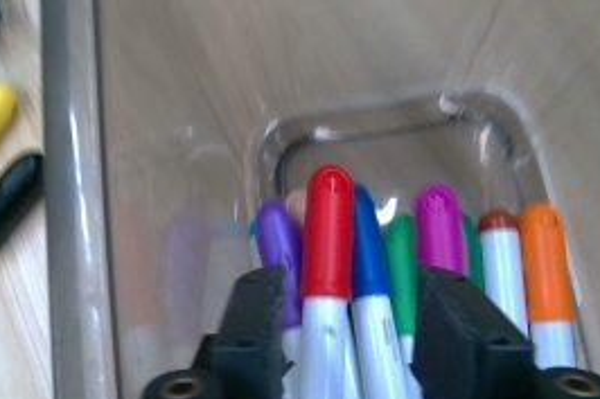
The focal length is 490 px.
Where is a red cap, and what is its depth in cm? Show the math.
Location: (328, 231)
Edge pixels: (304, 230), (349, 232)
Apparent size = √((349 − 304)² + (232 − 230)²) = 45 px
Real size ≈ 1.5 cm
Distance = focal length × real size ÷ apparent size = 490 × 1.5 ÷ 45 = 16.3 cm
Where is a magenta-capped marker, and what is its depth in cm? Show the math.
Location: (440, 235)
Edge pixels: (417, 230), (462, 228)
Apparent size = √((462 − 417)² + (230 − 228)²) = 45 px
Real size ≈ 1.6 cm
Distance = focal length × real size ÷ apparent size = 490 × 1.6 ÷ 45 = 17.4 cm
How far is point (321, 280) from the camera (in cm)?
16.0
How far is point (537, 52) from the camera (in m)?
0.220
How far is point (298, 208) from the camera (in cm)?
18.9
